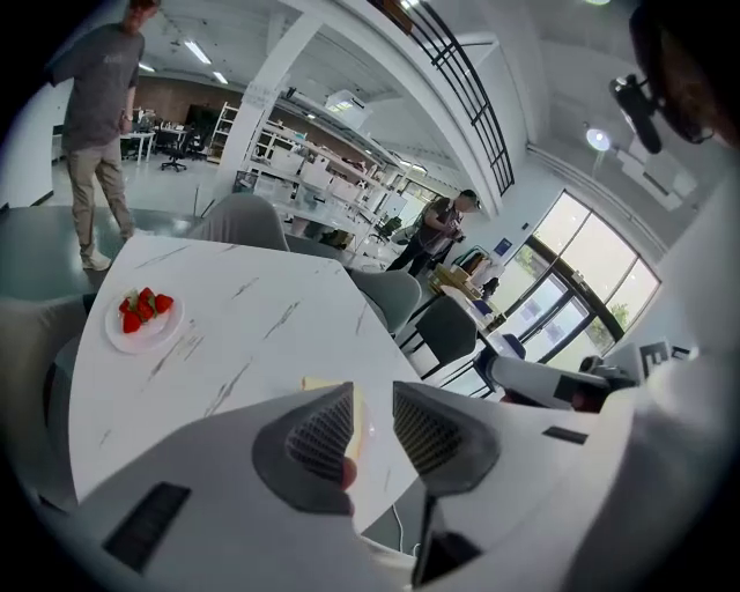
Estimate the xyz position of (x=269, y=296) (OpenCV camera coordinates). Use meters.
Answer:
(-0.238, 0.002, 0.381)

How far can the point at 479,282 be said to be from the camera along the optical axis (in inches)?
132.69

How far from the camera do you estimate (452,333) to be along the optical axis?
1057 millimetres

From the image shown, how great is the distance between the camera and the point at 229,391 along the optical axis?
8.05 inches

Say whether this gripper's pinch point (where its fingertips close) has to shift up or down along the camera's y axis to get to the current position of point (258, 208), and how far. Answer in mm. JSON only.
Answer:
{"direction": "up", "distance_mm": 421}

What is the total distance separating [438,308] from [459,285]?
227.2 cm

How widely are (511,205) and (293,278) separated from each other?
15.320ft

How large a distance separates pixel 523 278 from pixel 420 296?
3.654 metres

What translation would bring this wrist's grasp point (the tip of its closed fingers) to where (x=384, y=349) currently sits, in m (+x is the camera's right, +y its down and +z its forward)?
(0.029, 0.093, 0.351)

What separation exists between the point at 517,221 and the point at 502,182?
37.24 inches

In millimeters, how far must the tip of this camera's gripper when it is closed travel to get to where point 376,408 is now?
276

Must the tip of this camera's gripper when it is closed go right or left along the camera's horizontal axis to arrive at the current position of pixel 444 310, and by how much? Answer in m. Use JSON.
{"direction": "right", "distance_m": 0.471}

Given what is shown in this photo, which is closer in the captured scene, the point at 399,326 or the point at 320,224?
the point at 399,326

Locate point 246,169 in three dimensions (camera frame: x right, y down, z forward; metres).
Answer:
(-1.267, -1.298, 1.335)

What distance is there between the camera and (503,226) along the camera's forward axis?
3.178m

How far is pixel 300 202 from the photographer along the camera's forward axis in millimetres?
2094

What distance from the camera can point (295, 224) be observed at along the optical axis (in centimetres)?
234.8

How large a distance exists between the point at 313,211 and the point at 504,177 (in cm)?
404.7

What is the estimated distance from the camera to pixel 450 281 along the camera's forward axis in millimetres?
3106

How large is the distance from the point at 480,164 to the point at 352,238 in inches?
100.39

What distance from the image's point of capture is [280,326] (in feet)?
1.125

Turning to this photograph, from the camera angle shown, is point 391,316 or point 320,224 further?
point 320,224

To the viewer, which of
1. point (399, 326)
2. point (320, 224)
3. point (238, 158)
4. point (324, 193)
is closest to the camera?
point (399, 326)

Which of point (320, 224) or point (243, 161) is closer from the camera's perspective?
point (243, 161)

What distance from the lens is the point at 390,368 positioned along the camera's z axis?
16.63 inches

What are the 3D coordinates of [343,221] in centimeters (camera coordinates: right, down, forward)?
(-41.8, -116.8, 260.1)

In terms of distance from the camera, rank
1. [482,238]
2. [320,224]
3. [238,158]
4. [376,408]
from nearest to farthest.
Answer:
[376,408]
[238,158]
[320,224]
[482,238]
